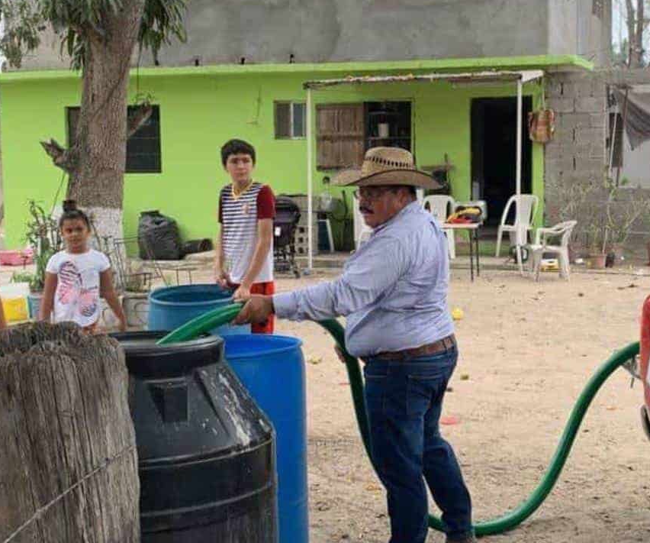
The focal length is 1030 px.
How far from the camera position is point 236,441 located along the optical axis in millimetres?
3001

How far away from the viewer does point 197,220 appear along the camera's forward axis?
18325mm

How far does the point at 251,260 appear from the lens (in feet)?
20.7

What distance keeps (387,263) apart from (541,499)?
1709mm

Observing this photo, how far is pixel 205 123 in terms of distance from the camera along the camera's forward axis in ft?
59.4

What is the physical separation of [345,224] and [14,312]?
24.4ft

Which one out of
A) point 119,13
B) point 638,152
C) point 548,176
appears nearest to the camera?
point 119,13

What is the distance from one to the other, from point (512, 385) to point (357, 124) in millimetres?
9688

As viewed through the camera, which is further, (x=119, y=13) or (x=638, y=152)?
(x=638, y=152)

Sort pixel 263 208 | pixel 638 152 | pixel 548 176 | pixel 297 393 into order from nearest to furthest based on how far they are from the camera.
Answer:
pixel 297 393 < pixel 263 208 < pixel 548 176 < pixel 638 152

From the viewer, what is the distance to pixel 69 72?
721 inches

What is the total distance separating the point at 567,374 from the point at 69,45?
18.7 ft

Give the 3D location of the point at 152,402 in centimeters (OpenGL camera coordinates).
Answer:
(-49, -37, -298)

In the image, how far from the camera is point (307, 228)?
54.3 feet

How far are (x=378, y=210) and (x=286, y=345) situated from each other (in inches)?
25.3

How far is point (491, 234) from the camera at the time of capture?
17.4 m

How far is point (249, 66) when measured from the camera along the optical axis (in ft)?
57.0

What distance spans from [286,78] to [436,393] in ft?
45.4

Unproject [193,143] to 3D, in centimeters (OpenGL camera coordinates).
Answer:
(-232, 227, -1823)

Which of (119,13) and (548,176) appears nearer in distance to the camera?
(119,13)

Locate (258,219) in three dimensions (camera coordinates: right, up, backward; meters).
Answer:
(-0.40, 0.31, -6.25)

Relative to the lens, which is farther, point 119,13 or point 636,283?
point 636,283

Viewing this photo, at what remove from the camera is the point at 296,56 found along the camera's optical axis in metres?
17.7
